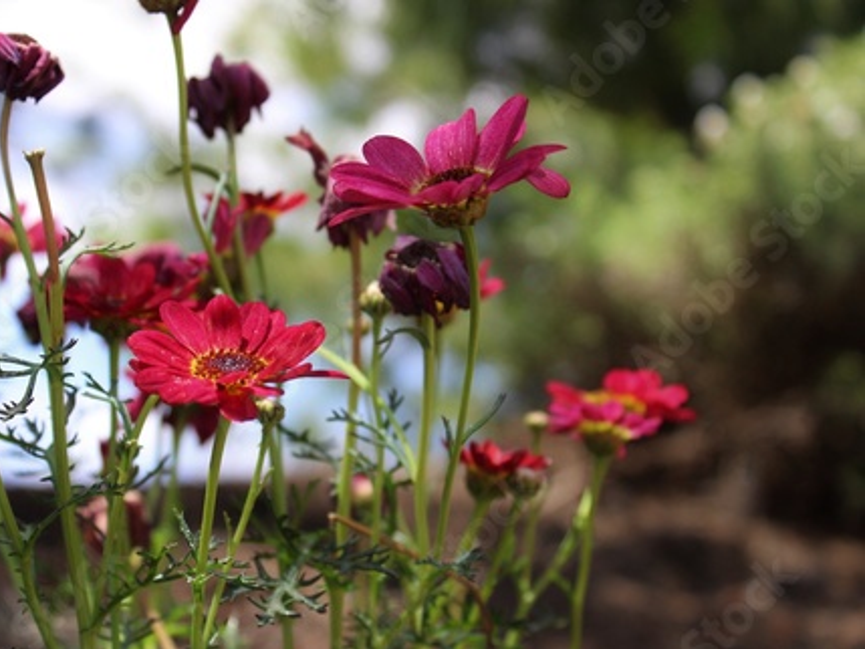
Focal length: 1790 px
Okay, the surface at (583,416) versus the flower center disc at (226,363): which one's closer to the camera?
That would be the flower center disc at (226,363).
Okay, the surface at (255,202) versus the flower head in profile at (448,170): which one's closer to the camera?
That would be the flower head in profile at (448,170).
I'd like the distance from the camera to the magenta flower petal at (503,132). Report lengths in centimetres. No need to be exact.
Roughly 40 cm from the viewpoint.
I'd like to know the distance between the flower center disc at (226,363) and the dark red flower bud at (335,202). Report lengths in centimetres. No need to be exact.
Close to 7 cm.
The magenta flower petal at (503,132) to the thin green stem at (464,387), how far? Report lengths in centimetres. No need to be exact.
Approximately 6 cm.
